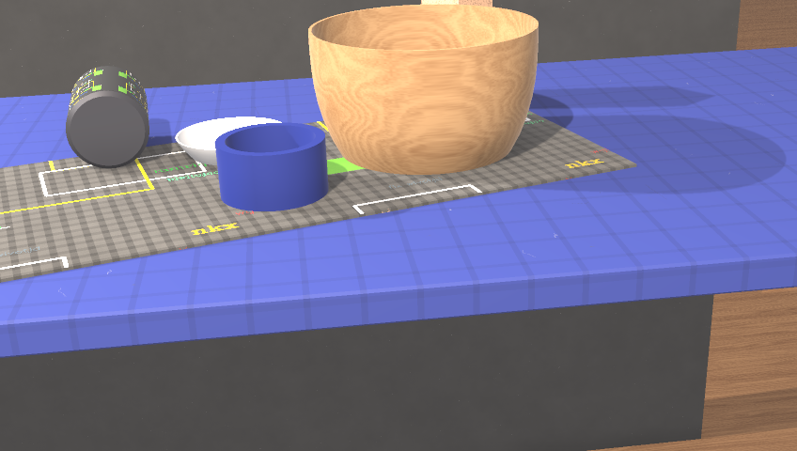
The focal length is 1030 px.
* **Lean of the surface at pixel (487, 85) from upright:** 4°
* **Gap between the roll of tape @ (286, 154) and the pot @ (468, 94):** 2.8 cm
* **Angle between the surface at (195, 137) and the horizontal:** 53°
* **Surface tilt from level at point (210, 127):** 57°
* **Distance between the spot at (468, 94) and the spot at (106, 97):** 32.8 cm
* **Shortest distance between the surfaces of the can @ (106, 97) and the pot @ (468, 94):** 15.6 cm
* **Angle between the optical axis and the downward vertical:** 68°
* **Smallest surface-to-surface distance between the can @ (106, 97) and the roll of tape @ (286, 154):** 10.4 cm
